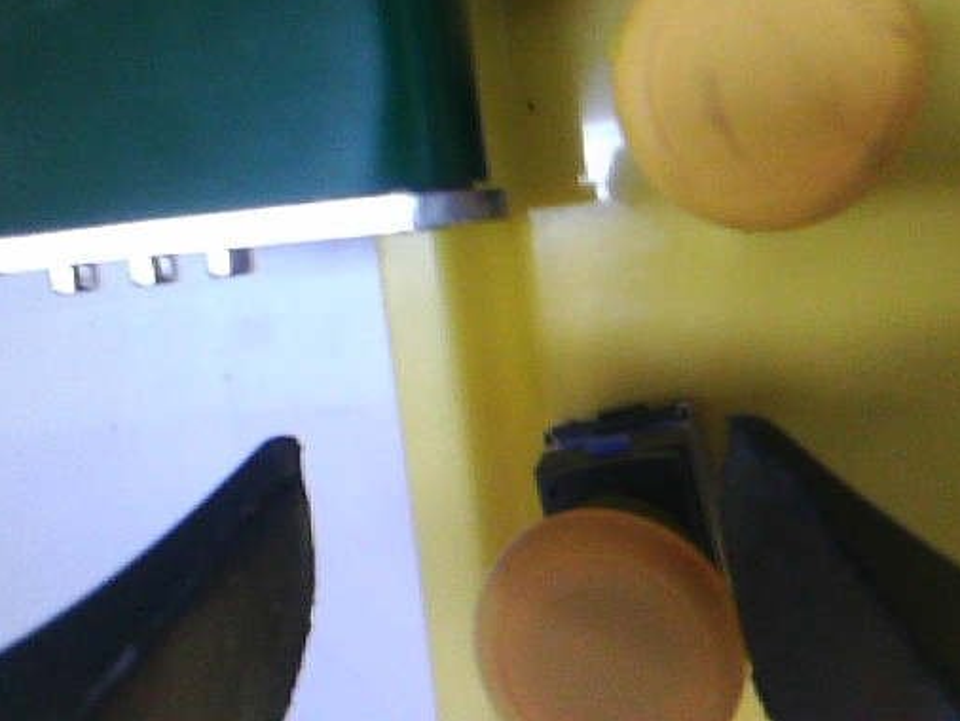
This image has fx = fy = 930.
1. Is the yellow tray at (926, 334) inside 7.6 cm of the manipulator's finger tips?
No.
